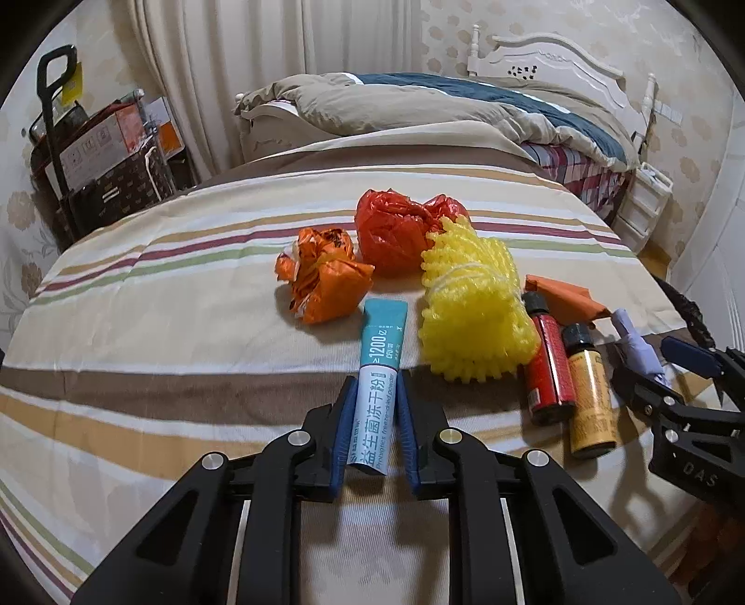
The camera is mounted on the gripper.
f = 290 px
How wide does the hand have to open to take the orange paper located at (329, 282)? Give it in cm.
4.2
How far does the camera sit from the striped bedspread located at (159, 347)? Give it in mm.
141
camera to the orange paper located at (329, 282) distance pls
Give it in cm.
13.3
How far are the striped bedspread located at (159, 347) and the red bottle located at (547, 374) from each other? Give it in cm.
21.5
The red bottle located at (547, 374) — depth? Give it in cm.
10.9
